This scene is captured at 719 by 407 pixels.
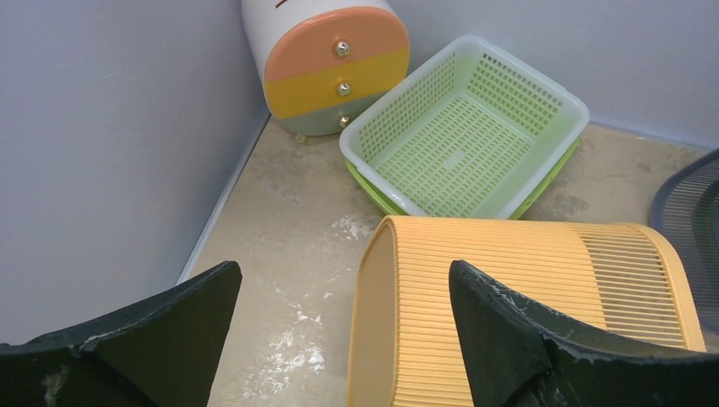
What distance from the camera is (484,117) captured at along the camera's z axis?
0.696 meters

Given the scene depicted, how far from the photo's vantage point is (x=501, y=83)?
0.654 metres

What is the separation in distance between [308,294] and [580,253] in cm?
36.9

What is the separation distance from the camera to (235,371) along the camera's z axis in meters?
0.509

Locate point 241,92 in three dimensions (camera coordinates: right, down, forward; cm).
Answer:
(-22.0, -20.5, 64.9)

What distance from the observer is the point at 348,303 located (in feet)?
1.813

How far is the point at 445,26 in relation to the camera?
0.647 meters

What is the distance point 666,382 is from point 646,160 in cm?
80.5

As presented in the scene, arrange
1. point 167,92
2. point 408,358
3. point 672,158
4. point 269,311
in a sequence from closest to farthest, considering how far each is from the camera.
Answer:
point 408,358
point 167,92
point 269,311
point 672,158

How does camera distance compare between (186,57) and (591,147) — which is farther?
(591,147)

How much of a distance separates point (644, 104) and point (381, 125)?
494 millimetres

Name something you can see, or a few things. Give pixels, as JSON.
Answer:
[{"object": "container", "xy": [526, 288]}]

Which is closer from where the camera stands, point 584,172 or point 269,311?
point 269,311

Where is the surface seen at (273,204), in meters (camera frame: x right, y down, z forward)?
(-0.155, -0.005, 0.621)

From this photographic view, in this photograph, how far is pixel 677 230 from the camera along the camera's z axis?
61.1 centimetres

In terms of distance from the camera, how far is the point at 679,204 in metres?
0.604

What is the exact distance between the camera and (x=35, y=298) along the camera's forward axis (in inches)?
14.65

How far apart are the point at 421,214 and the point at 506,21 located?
37.8 centimetres
